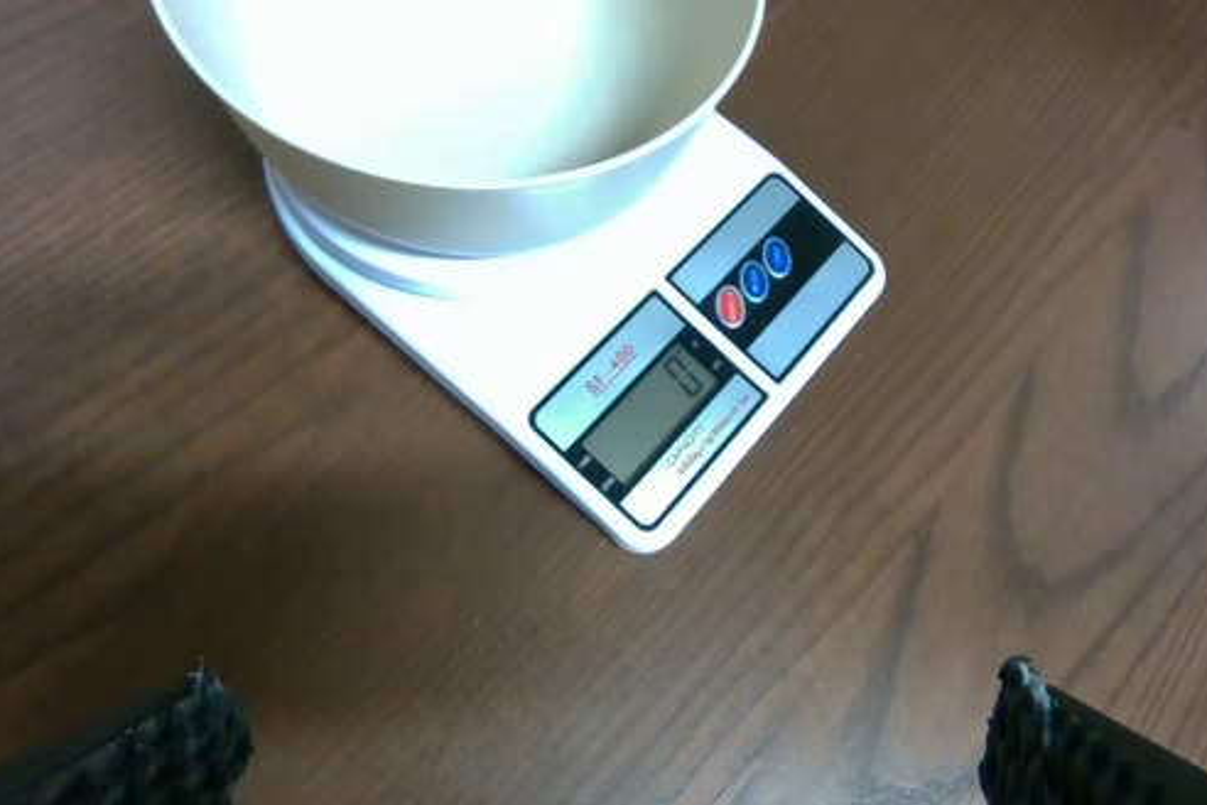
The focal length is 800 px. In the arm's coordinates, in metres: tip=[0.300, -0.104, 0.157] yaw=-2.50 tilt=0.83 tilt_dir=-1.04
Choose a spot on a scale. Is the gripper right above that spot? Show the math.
Scale: pixel (629, 342)
Going straight down, the gripper lands at: (555, 741)
Gap right in the image ~ 0.019 m
Gap up in the image ~ 0.128 m
Image right, in the arm's axes = (cos(yaw), sin(yaw)) = (cos(-2.50), sin(-2.50)) = (-0.801, -0.598)
Image up, in the arm's axes = (-sin(yaw), cos(yaw)) = (0.598, -0.801)
Move = gap right * image right + gap up * image up = 0.019 * (-0.801, -0.598) + 0.128 * (0.598, -0.801) = (0.061, -0.114) m
Target = tip + move = (0.300, -0.104) + (0.061, -0.114) = (0.361, -0.218) m
Distance to move = sqrt(0.061**2 + (-0.114)**2) = 0.129 m
Lined up (within 0.02 m)? 0.129 >= 0.02, so no
